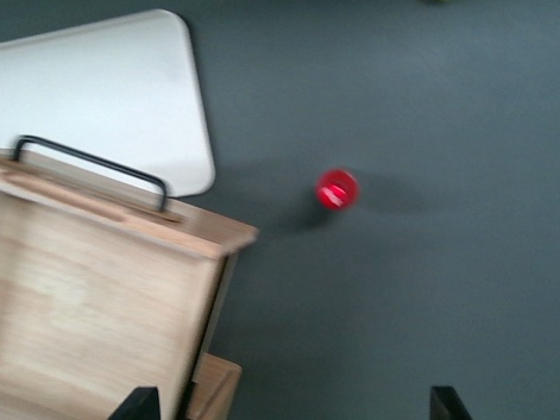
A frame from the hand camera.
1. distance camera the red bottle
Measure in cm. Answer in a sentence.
The camera is 58.7cm from the red bottle.
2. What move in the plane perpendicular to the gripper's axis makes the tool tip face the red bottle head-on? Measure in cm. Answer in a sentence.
Shift it 3.0cm to the right and 5.8cm up.
